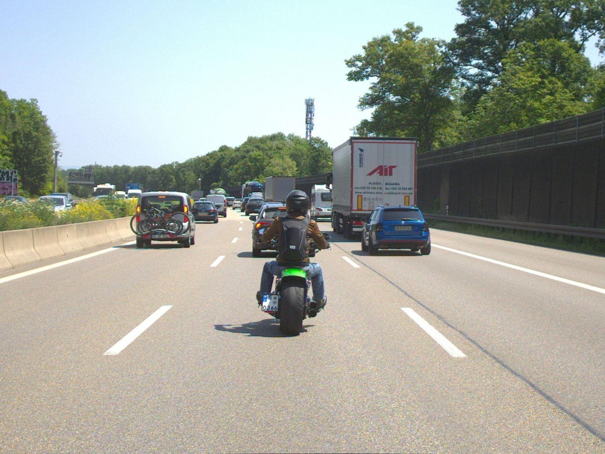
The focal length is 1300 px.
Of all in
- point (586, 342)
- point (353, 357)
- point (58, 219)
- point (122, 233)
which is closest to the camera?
point (353, 357)

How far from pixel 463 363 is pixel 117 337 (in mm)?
4162

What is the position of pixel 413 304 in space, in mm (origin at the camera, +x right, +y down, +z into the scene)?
(1677, 1153, 19488)

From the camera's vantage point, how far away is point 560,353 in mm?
13130

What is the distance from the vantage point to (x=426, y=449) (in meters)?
8.03

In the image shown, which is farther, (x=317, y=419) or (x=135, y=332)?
(x=135, y=332)

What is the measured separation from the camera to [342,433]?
8594 millimetres

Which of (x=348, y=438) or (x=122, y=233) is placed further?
(x=122, y=233)

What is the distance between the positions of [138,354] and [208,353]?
696 mm

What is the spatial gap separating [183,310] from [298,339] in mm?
4394

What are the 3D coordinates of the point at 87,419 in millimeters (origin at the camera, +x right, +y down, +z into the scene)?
(-1498, 1329, 9038)

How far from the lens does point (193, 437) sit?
833 cm

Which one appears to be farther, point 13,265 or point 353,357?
point 13,265

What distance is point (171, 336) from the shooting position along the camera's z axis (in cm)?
1460

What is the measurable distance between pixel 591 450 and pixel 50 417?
375 cm

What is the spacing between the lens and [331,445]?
806 cm

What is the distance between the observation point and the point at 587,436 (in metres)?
8.52

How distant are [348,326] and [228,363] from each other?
12.9 feet

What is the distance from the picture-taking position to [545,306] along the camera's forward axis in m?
19.2

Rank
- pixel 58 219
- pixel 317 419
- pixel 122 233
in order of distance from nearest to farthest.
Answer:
pixel 317 419, pixel 58 219, pixel 122 233

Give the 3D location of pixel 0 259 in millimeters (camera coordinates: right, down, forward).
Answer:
(-6243, 672, 26887)

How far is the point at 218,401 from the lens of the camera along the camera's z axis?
988 cm

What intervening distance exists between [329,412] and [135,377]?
7.76 ft
